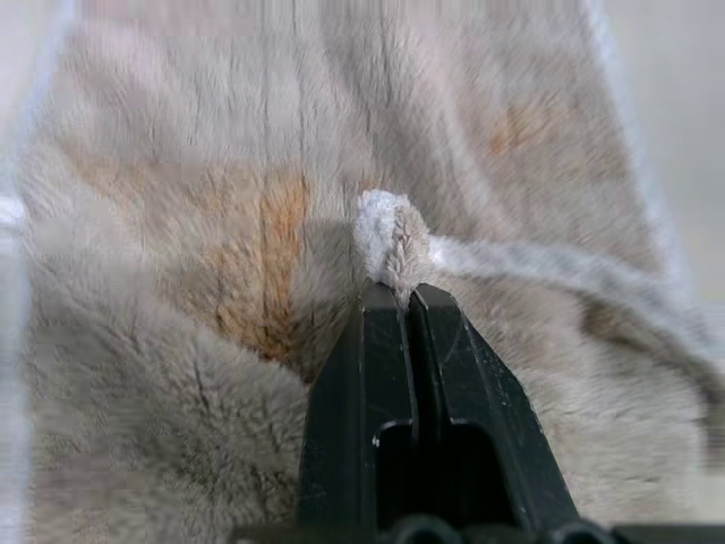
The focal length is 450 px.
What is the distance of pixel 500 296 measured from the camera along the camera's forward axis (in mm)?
116

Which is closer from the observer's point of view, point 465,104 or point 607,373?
point 607,373

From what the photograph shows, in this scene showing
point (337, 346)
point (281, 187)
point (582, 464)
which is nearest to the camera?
point (337, 346)

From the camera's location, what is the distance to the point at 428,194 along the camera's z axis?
130 millimetres

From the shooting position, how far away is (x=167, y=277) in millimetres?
113

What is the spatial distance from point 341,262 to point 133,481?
0.220ft

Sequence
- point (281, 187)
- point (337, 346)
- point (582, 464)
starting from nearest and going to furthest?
1. point (337, 346)
2. point (582, 464)
3. point (281, 187)

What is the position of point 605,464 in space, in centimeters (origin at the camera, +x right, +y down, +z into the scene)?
(5.6, 4.4, 10.1)

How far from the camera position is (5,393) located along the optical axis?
0.325 ft

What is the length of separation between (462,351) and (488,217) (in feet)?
0.224

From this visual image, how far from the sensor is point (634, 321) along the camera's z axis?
0.114 m

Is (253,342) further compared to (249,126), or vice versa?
(249,126)

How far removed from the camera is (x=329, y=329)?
10.8 centimetres

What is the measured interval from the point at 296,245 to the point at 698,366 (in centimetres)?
10.7

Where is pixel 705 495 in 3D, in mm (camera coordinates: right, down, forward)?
(79, 51, 101)

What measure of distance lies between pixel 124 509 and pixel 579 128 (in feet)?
0.531

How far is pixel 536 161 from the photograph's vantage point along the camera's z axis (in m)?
0.137

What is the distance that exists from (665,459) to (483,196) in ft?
0.263

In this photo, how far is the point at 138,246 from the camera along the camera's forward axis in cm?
11.8

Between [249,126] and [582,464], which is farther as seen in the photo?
[249,126]

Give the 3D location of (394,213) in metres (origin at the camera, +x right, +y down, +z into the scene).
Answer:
(0.007, -0.013, 0.093)

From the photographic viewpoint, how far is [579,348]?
110 millimetres

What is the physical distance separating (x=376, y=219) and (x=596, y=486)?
78 mm
